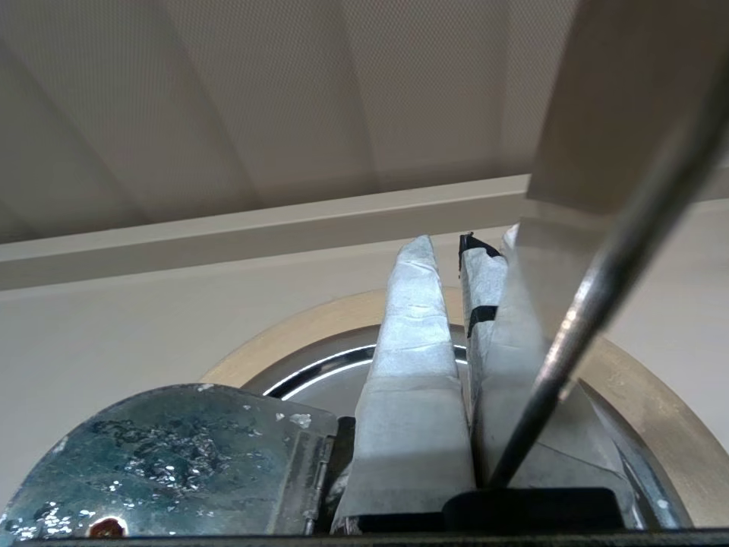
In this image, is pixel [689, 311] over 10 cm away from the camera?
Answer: yes
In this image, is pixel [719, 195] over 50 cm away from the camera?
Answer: no
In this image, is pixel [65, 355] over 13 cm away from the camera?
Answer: yes
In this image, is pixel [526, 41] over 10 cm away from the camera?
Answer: yes
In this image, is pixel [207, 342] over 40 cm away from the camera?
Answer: no
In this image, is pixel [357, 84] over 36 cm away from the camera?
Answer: no
